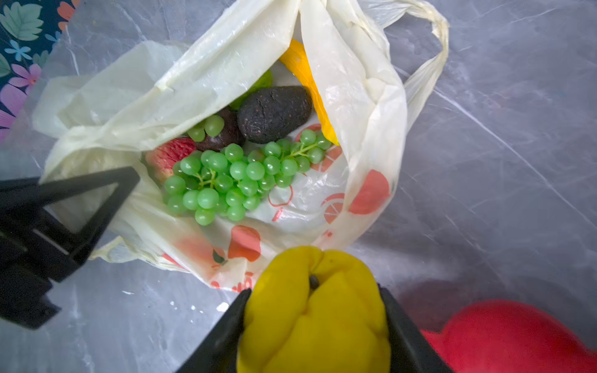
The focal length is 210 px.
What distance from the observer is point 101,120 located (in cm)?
16.0

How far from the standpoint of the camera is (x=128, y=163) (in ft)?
0.638

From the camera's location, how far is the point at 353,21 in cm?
18.0

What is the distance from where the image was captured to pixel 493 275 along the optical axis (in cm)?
19.1

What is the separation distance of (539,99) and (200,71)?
344 millimetres

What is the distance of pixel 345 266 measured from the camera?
0.090m

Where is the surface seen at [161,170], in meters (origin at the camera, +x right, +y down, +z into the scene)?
(-0.164, -0.010, 0.226)

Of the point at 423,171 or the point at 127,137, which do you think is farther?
the point at 423,171

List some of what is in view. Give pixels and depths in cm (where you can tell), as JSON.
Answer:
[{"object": "yellow fruit", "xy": [310, 322], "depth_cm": 7.4}, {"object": "avocado", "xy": [274, 112], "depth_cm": 21.9}, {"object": "banana", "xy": [303, 71]}, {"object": "strawberry", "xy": [171, 151], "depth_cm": 22.8}]

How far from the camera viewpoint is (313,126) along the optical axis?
0.831 ft

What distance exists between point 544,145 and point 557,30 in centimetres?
13.9

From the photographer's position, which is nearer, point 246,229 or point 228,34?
point 228,34

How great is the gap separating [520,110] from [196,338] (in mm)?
416

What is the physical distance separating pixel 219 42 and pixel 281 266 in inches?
7.18

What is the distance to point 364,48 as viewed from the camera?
0.179m

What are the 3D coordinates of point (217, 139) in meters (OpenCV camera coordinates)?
(-0.102, -0.041, 0.223)

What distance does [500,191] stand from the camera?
8.15 inches

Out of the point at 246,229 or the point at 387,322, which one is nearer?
the point at 387,322
